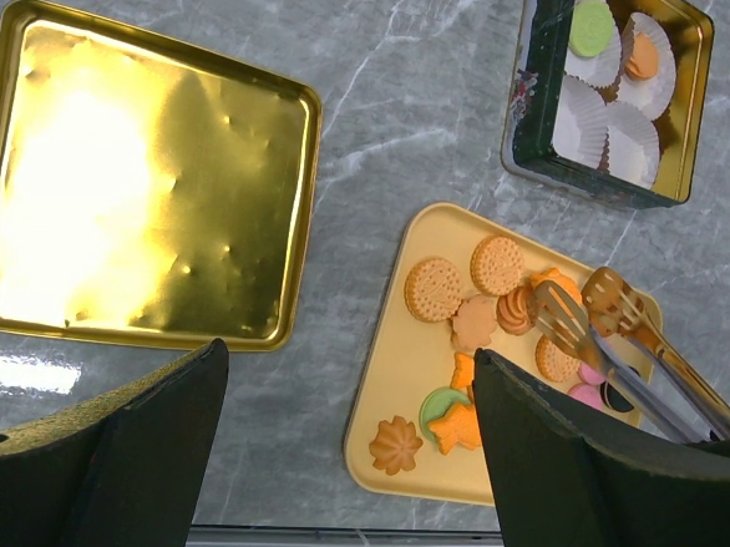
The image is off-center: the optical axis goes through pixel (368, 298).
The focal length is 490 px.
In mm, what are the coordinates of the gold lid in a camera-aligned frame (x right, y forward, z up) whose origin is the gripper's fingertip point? (-125, 138, 78)
